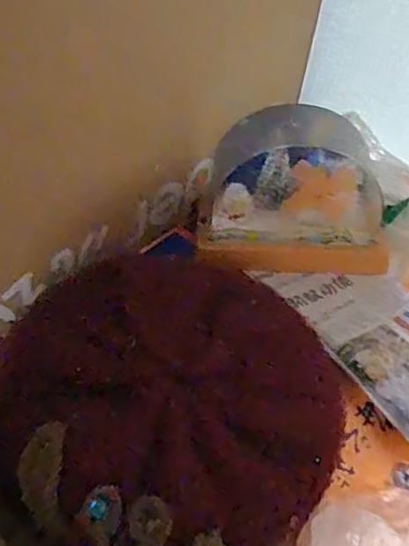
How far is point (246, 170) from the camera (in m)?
0.46
